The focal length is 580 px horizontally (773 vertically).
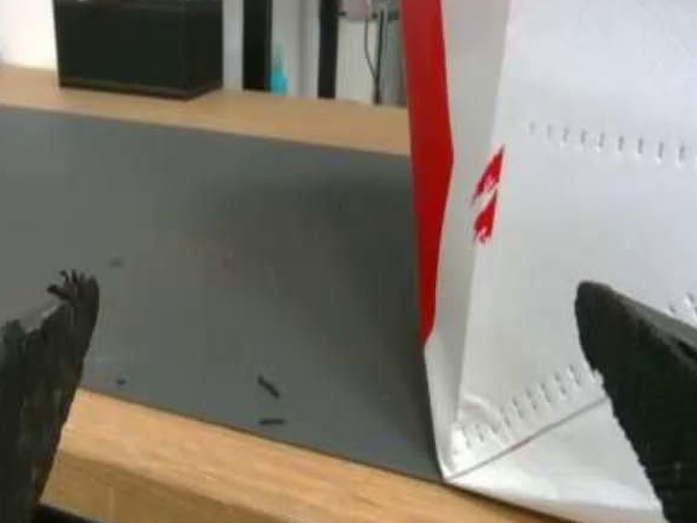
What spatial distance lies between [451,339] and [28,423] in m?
0.166

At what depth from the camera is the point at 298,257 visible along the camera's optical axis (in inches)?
15.16

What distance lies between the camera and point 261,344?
29.4cm

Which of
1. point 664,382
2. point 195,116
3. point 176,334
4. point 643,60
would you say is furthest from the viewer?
point 195,116

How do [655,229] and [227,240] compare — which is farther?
[227,240]

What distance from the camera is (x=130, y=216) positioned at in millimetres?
425

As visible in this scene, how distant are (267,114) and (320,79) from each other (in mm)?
886

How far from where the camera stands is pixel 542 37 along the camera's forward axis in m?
0.197

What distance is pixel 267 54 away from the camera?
3.403 ft

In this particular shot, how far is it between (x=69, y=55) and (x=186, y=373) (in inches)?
25.44

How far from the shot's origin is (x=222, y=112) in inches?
28.79

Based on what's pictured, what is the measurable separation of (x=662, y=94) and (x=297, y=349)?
0.176m

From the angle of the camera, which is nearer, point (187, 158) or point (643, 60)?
point (643, 60)

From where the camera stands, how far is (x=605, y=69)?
19.4 cm

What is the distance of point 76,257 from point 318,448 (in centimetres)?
21.9

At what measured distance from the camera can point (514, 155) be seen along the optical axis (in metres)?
0.205

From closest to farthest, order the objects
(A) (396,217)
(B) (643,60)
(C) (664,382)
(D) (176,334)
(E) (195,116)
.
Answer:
(C) (664,382) < (B) (643,60) < (D) (176,334) < (A) (396,217) < (E) (195,116)

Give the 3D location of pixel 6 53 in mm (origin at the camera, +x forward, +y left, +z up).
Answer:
(939, 585, 268)

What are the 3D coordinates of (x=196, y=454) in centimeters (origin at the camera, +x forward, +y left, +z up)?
(22.7, 6.2, -5.9)

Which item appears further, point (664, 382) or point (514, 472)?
point (514, 472)

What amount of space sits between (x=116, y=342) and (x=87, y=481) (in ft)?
0.234

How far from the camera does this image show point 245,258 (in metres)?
0.376

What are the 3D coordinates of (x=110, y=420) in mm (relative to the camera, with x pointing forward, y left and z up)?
(238, 103, -52)
